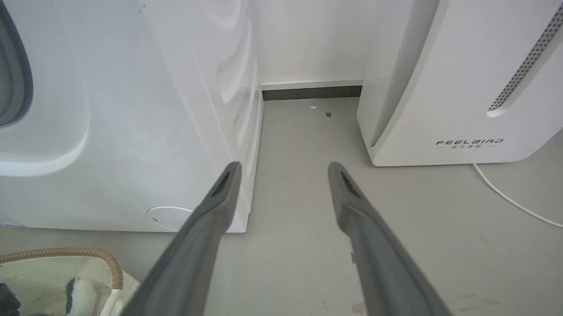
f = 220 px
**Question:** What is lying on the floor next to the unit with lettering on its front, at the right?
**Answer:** A white cord

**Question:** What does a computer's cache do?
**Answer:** A cache keeps recently or frequently used data close at hand so that it can be accessed faster.

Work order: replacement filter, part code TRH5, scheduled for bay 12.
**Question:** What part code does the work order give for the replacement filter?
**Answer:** The part code for the replacement filter is TRH5.

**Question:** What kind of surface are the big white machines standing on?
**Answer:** A plain grey floor

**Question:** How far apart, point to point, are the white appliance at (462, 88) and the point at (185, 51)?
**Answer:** 42.3cm.

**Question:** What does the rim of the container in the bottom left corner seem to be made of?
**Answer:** Woven or braided material

